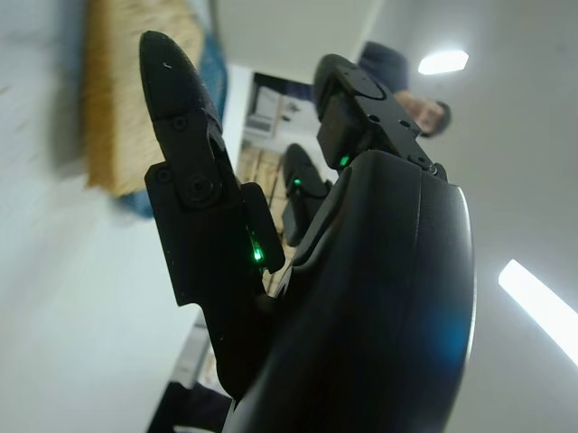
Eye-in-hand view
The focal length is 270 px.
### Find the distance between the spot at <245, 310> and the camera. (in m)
Its depth is about 0.073 meters.

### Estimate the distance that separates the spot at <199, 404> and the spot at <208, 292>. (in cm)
Approximately 79.8 centimeters.

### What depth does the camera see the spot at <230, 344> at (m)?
Maybe 0.072 meters.

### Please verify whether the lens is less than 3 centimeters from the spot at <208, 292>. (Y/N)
N

